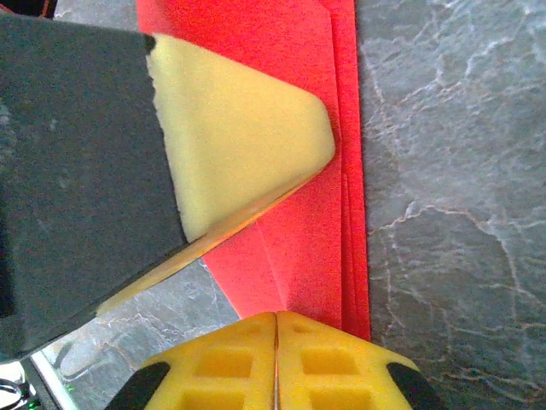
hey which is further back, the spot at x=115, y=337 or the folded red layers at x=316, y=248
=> The spot at x=115, y=337
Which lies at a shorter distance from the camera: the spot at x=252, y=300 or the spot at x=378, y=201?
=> The spot at x=378, y=201
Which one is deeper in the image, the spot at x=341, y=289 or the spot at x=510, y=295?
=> The spot at x=341, y=289
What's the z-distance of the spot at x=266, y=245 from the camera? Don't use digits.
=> Ten centimetres
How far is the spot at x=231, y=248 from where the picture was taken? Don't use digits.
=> Eleven centimetres
